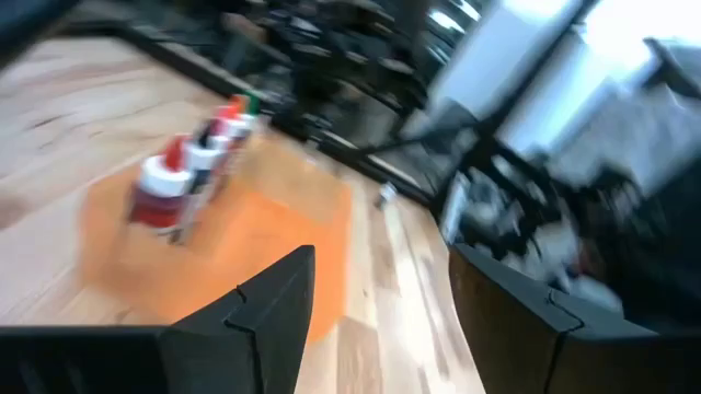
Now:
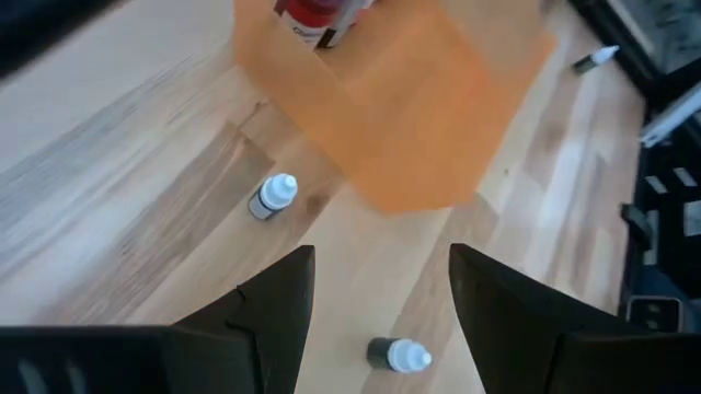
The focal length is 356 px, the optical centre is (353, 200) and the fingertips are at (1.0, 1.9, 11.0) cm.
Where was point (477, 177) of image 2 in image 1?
[341, 303]
